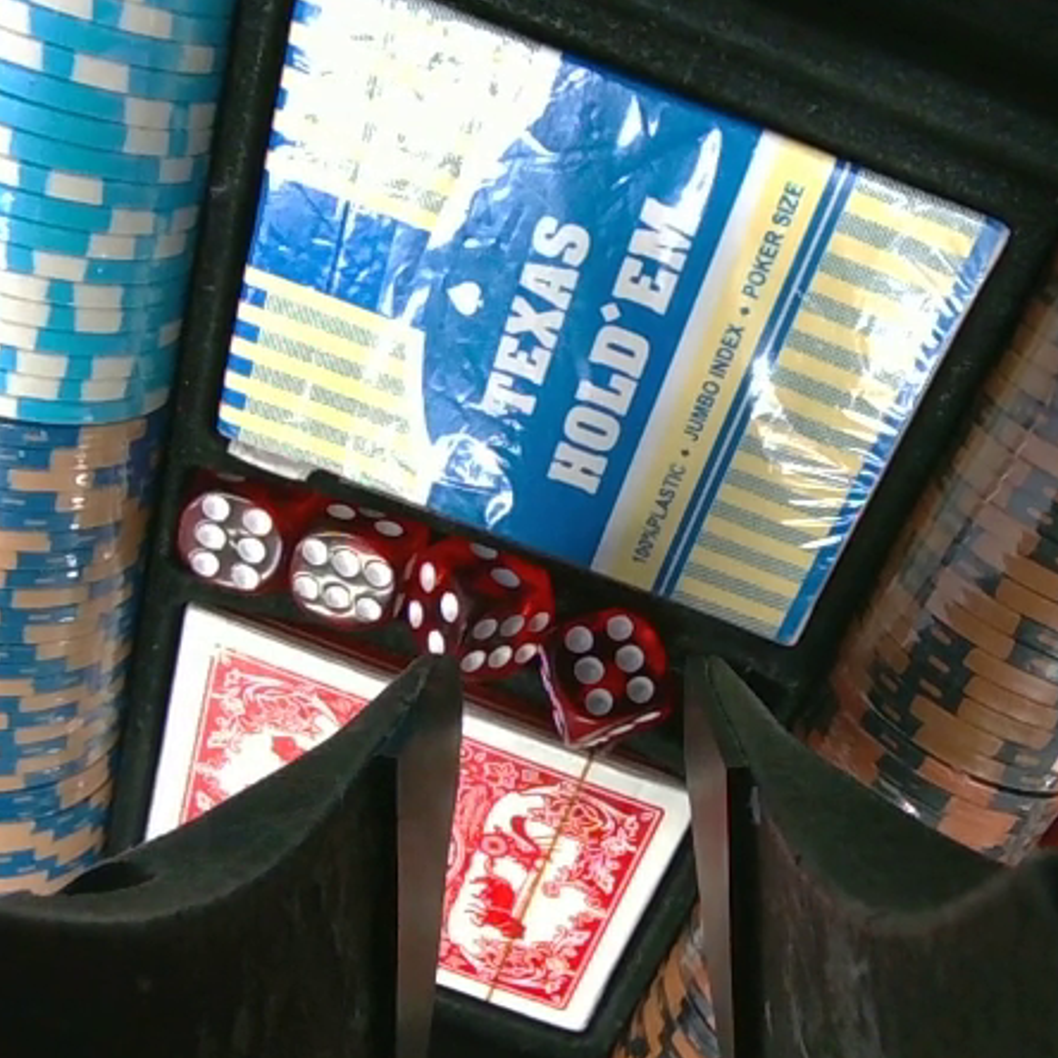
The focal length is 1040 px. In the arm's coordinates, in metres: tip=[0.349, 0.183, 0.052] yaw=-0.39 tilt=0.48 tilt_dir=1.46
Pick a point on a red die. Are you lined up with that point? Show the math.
Red die: at (604, 670)
Where the gripper would land: (588, 645)
Error right in the picture ≈ 0.003 m
Error up in the picture ≈ -0.004 m
Picture right, in the arm's axes = (cos(yaw), sin(yaw)) = (cos(-0.39), sin(-0.39)) = (0.925, -0.380)
Picture up, in the arm's axes = (-sin(yaw), cos(yaw)) = (0.380, 0.925)
Move = error right × picture right + error up × picture up = 0.003 × (0.925, -0.380) + (-0.004) × (0.380, 0.925) = (0.001, -0.005) m
Goal = tip + move = (0.349, 0.183) + (0.001, -0.005) = (0.350, 0.178) m
Length of the move = √(0.001² + (-0.005)²) = 0.005 m
Lined up (within 0.02 m)? 0.005 < 0.02, so yes
